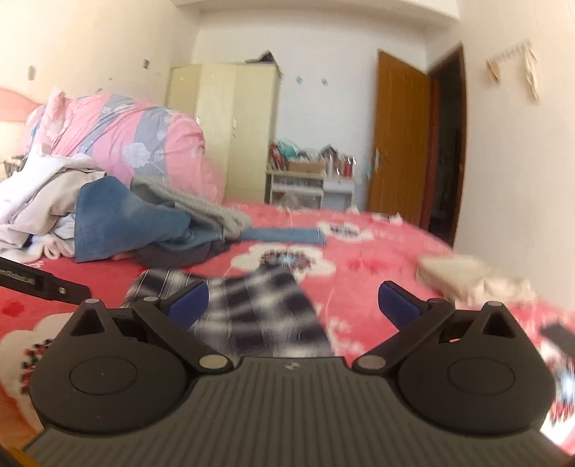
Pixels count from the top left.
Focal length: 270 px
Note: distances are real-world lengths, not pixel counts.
[INFO] range pixel (154, 49) to pixel (246, 74): 0.89 meters
[INFO] the cream wardrobe at (230, 126) depth from viewpoint: 2.21 meters
[INFO] pixel (346, 202) camera depth: 2.39 meters
[INFO] pixel (166, 239) or pixel (129, 276) farther away: Pixel (166, 239)
[INFO] measured depth of pixel (246, 74): 2.11 meters
